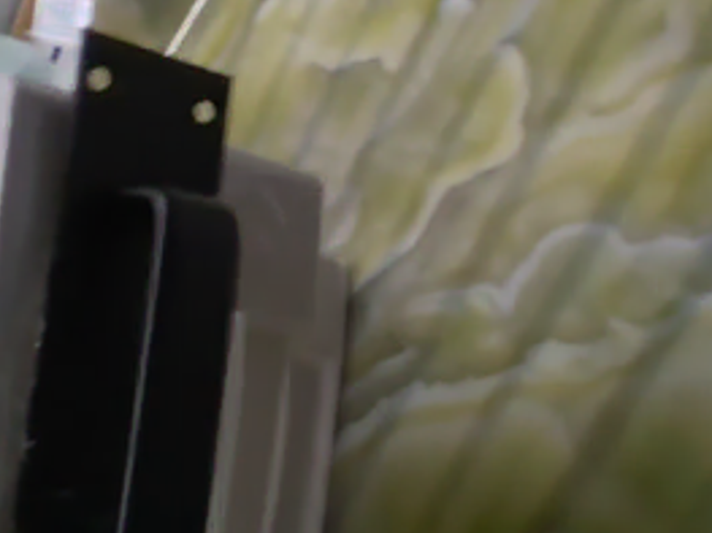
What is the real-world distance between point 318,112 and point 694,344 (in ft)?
0.691

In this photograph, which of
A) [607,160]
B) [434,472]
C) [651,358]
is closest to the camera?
[651,358]

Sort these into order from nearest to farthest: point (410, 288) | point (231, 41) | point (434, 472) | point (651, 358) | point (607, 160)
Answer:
point (651, 358)
point (607, 160)
point (434, 472)
point (410, 288)
point (231, 41)

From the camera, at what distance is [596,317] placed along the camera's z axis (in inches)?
14.32

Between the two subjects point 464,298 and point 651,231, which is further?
point 464,298

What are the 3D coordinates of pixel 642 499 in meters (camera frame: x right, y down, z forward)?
(0.078, 0.064, 0.338)

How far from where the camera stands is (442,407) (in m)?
0.406

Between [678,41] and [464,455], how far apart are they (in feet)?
0.465

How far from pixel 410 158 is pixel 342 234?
0.140 ft

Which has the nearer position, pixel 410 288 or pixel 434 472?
pixel 434 472

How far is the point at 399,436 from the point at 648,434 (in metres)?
0.103

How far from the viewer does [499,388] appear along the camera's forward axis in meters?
0.389

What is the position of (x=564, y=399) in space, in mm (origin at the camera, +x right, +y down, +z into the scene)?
(62, 39, 367)

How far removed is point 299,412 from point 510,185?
0.110 m

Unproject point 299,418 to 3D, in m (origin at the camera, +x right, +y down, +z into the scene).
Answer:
(-0.020, 0.054, 0.433)

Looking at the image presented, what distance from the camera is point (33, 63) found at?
1.776m

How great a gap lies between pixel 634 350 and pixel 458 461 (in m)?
0.075

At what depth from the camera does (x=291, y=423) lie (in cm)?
43.0

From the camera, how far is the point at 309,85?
50.7cm

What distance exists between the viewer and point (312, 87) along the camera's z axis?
50.5 cm

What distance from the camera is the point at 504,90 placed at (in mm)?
415

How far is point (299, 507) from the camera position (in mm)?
431

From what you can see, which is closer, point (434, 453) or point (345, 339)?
point (434, 453)
